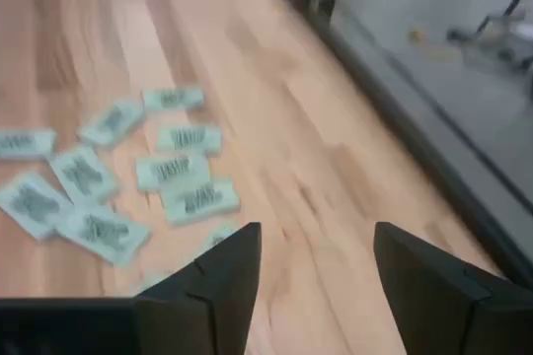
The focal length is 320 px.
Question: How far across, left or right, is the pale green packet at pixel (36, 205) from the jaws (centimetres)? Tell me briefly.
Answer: 20.7cm to the left, roughly.

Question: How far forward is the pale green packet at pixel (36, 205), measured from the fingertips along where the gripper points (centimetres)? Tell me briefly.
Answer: Estimated 12.7cm.

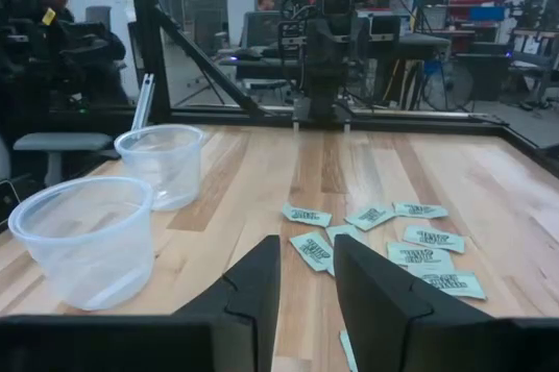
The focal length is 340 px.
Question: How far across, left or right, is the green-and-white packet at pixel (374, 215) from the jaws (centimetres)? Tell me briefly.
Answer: 11.2cm to the right, roughly.

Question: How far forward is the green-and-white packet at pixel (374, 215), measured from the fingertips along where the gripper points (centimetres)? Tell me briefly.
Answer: Estimated 28.4cm.

